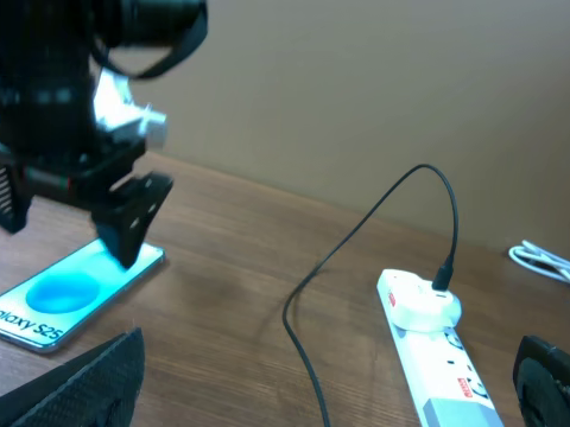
(1) Compared with the white plug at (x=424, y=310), which side edge of the frame is the phone closer to, right or left?
Solution: left
(2) Leave the leftmost of the two items and take the other. Which one gets taken, the phone or the white plug?
Solution: the white plug
